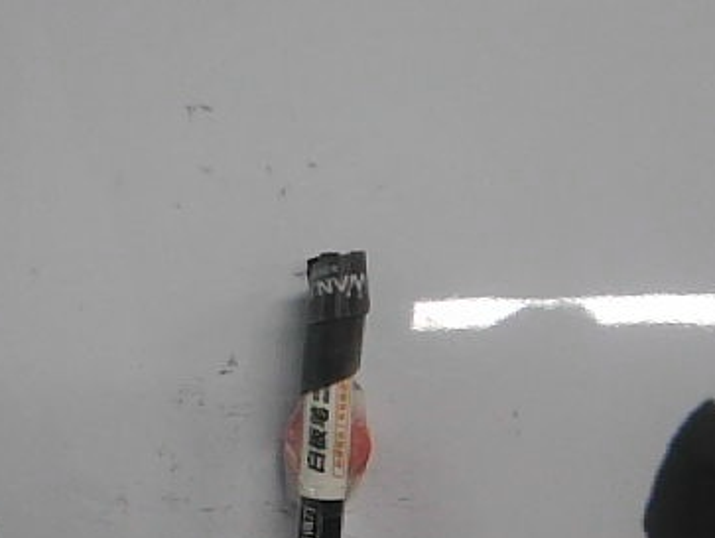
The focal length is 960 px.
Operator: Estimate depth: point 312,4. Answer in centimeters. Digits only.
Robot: 35.4
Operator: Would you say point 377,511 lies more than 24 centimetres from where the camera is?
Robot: Yes.
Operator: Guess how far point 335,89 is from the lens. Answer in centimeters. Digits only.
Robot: 35.1
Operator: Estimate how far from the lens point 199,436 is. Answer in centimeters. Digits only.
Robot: 34.0
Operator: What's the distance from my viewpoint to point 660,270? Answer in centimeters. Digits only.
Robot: 34.5
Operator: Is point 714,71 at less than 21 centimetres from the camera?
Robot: No.
